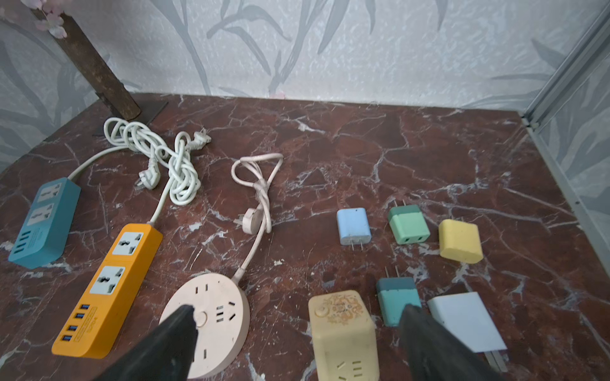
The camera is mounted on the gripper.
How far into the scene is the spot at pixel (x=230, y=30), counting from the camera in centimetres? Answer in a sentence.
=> The spot at pixel (x=230, y=30) sits 51.2cm from the camera.
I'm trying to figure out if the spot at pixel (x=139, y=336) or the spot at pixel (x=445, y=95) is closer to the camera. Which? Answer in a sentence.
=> The nearer to the camera, of the spot at pixel (x=139, y=336) and the spot at pixel (x=445, y=95), is the spot at pixel (x=139, y=336).
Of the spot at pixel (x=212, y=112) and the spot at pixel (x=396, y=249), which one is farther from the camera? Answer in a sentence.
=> Comparing how far the spot at pixel (x=396, y=249) and the spot at pixel (x=212, y=112) are from the camera, the farther is the spot at pixel (x=212, y=112).
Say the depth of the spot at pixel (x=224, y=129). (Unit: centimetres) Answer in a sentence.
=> The spot at pixel (x=224, y=129) lies at roughly 51.0cm from the camera.
